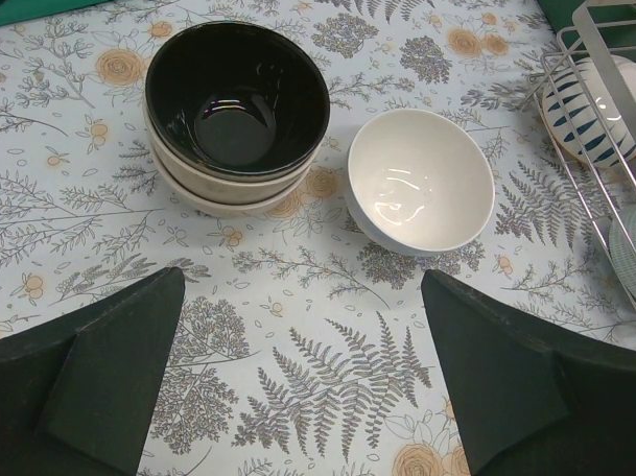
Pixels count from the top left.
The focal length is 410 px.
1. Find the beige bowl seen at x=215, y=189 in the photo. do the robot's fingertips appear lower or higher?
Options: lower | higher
lower
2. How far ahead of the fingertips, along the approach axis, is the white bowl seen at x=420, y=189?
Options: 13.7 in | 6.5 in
6.5 in
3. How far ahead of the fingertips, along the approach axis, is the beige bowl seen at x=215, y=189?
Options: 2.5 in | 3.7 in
3.7 in
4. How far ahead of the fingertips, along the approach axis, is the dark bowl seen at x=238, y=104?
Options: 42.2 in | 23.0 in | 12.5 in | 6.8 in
6.8 in
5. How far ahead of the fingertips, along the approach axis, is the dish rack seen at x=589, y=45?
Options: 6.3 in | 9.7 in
9.7 in
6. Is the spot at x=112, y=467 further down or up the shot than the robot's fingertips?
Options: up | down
down
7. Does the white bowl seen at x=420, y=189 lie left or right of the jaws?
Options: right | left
right
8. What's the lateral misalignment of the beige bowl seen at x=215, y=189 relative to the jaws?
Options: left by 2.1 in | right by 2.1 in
left by 2.1 in
